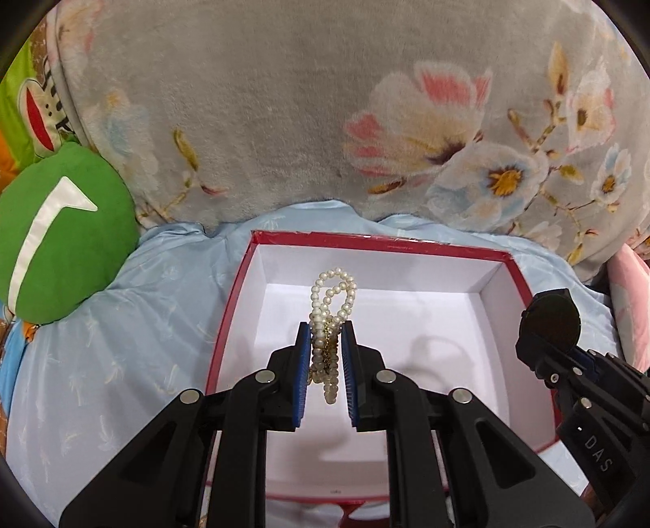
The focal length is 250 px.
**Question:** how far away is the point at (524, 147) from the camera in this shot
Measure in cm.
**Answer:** 24.5 centimeters

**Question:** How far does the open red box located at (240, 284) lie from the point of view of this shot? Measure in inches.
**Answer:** 8.9 inches

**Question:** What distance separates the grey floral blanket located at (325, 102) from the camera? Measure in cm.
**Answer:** 24.1 centimeters

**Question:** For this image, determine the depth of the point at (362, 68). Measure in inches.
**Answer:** 8.0 inches

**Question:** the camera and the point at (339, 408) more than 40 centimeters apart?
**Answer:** No

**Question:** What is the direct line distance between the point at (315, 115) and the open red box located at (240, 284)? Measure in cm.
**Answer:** 20.7 centimeters

